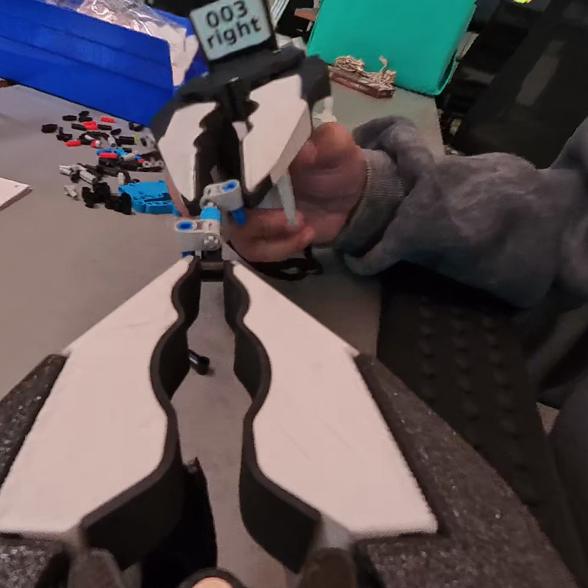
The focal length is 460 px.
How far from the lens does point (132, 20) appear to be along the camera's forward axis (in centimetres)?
58.1

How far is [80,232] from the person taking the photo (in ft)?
1.093

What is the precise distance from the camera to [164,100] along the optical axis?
531 millimetres

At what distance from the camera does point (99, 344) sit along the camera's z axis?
0.091 m

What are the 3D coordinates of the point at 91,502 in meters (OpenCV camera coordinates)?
(-0.029, 0.030, 0.061)

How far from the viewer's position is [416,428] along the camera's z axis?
8.3cm

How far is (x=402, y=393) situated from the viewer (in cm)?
9.0

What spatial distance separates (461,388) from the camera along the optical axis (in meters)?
0.297

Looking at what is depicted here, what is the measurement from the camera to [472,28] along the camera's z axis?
14.981ft

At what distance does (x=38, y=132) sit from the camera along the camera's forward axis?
0.455m
